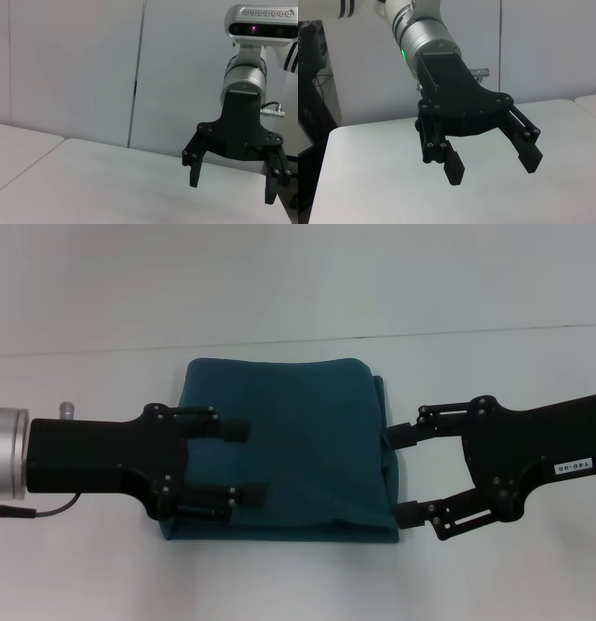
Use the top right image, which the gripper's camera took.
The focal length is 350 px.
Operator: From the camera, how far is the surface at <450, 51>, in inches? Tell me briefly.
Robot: Somewhere near 15 inches.
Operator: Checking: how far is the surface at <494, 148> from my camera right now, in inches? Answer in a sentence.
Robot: It's roughly 28 inches from the lens.
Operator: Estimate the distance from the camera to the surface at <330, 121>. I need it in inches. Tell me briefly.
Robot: 69 inches.
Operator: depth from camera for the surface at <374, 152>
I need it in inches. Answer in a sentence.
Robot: It's 29 inches away.
